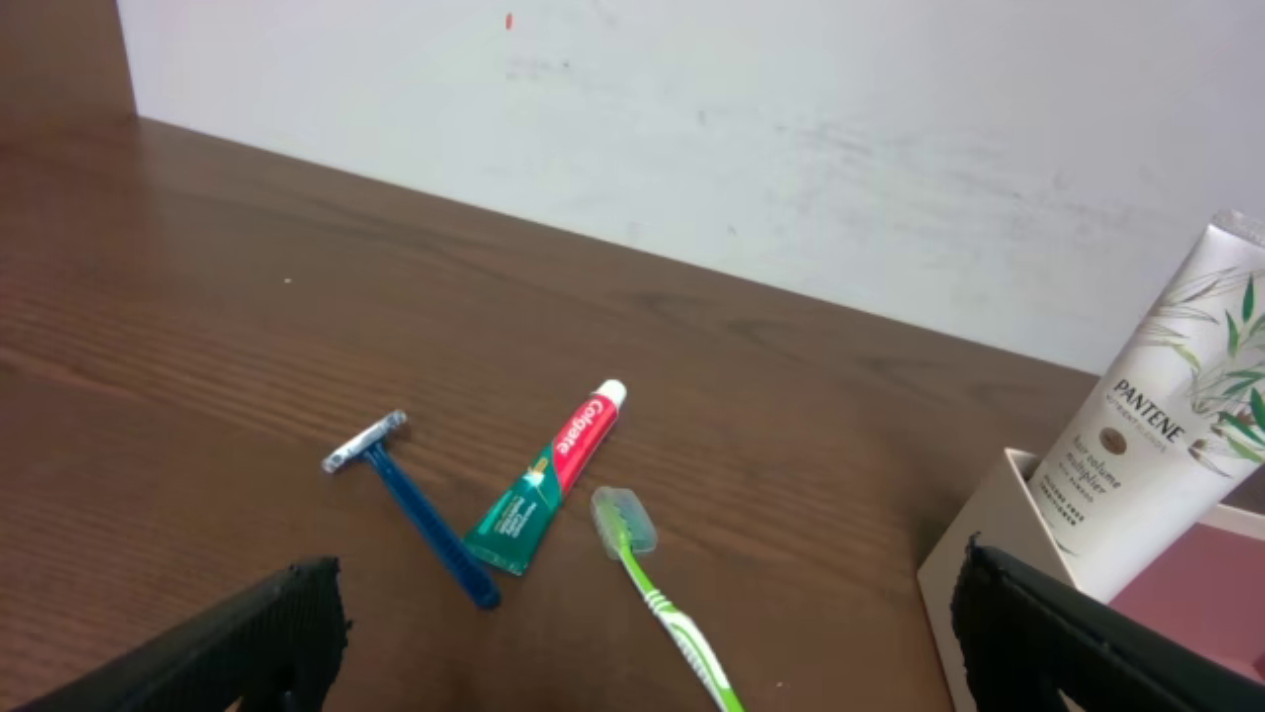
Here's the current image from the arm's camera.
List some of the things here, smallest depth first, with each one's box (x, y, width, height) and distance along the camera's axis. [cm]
white Pantene tube: [1030, 212, 235, 389], 21.8 cm
blue razor: [322, 409, 178, 200], 27.1 cm
red green toothpaste tube: [464, 380, 163, 196], 29.1 cm
green toothbrush: [591, 487, 152, 225], 30.9 cm
white box: [917, 449, 348, 263], 31.3 cm

